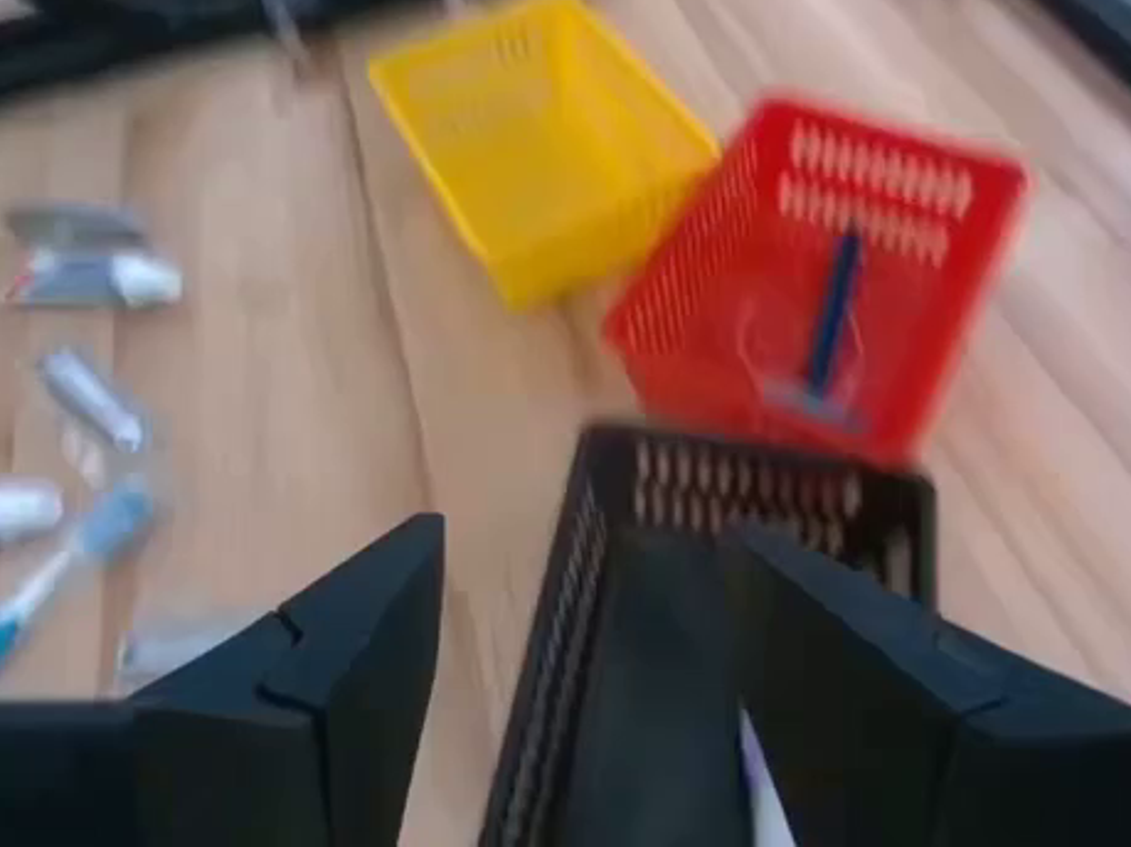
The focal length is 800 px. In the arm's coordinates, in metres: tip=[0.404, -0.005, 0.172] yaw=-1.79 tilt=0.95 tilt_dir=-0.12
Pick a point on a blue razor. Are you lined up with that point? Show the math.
Blue razor: at (821, 331)
Spot straight below the gripper: (627, 772)
Gap right in the image ≈ 0.092 m
Gap up in the image ≈ 0.168 m
Image right, in the arm's axes = (cos(yaw), sin(yaw)) = (cos(-1.79), sin(-1.79)) = (-0.217, -0.976)
Image up, in the arm's axes = (-sin(yaw), cos(yaw)) = (0.976, -0.217)
Move = gap right · image right + gap up · image up = 0.092 · (-0.217, -0.976) + 0.168 · (0.976, -0.217) = (0.144, -0.126) m
Goal = tip + move = (0.404, -0.005) + (0.144, -0.126) = (0.548, -0.131) m
Length of the move = √(0.144² + (-0.126)²) = 0.191 m
Lined up (within 0.02 m)? 0.191 ≥ 0.02, so no
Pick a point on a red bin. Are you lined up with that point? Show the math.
Red bin: at (839, 272)
Spot straight below the gripper: (627, 772)
Gap right in the image ≈ 0.105 m
Gap up in the image ≈ 0.200 m
Image right, in the arm's axes = (cos(yaw), sin(yaw)) = (cos(-1.79), sin(-1.79)) = (-0.217, -0.976)
Image up, in the arm's axes = (-sin(yaw), cos(yaw)) = (0.976, -0.217)
Move = gap right · image right + gap up · image up = 0.105 · (-0.217, -0.976) + 0.200 · (0.976, -0.217) = (0.172, -0.146) m
Goal = tip + move = (0.404, -0.005) + (0.172, -0.146) = (0.576, -0.151) m
Length of the move = √(0.172² + (-0.146)²) = 0.226 m
Lined up (within 0.02 m)? 0.226 ≥ 0.02, so no
